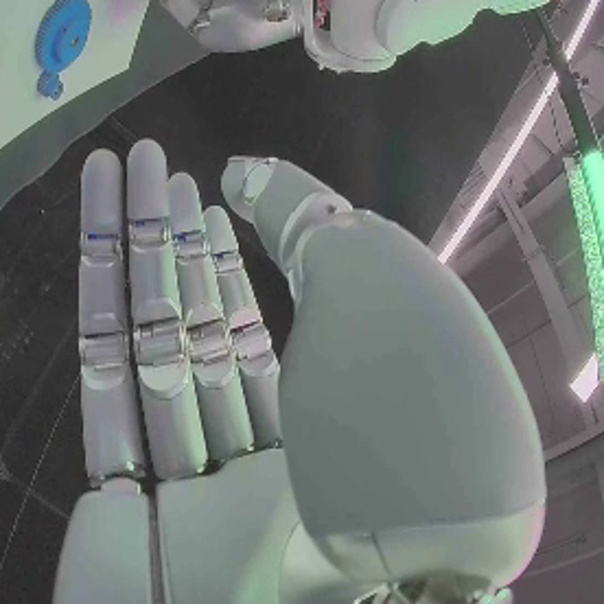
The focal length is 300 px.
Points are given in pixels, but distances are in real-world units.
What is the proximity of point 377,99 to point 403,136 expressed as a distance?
15.5cm

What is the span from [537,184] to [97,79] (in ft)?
10.40

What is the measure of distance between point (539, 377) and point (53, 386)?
2.62 m

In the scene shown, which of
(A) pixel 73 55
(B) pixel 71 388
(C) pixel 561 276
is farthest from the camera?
(C) pixel 561 276

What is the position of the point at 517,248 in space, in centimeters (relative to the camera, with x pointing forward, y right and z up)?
(208.5, 182.7, 33.2)

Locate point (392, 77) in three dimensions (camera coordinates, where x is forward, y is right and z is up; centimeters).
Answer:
(88.0, 31.8, 62.5)

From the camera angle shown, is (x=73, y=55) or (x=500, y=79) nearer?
(x=73, y=55)

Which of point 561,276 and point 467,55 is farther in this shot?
point 561,276

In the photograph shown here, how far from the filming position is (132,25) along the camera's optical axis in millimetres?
267

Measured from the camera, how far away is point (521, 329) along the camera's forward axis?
1.95 m

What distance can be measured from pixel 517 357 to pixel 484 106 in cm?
169.8

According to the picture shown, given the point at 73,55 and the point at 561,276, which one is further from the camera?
the point at 561,276

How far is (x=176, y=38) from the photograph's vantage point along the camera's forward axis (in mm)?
416

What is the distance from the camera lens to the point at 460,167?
1.06m

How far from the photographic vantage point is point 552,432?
1488 millimetres

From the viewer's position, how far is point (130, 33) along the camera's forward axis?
0.903 ft

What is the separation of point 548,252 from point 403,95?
1804 millimetres

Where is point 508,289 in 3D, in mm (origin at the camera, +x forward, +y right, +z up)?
(2038, 1668, 49)

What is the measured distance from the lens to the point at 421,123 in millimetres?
966

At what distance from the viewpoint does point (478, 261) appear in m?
2.45

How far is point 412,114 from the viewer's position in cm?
95.0

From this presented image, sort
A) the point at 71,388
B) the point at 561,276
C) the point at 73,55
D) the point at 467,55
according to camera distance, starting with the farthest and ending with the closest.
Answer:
the point at 561,276 > the point at 467,55 > the point at 71,388 > the point at 73,55

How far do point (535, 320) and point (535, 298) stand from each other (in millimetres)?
137
